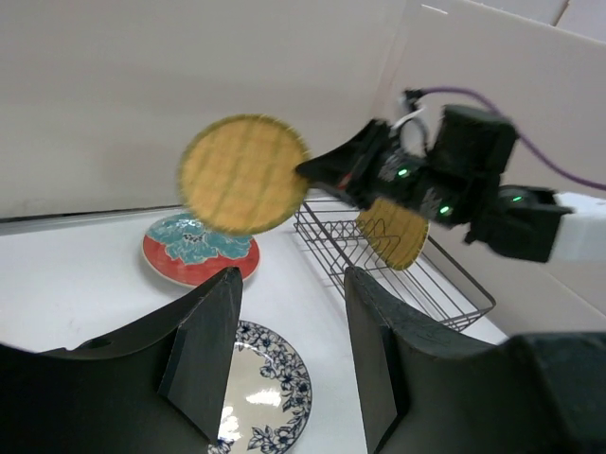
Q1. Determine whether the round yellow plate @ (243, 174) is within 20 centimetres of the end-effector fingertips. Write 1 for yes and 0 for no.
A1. 0

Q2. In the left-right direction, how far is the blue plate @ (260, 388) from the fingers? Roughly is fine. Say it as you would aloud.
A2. six centimetres left

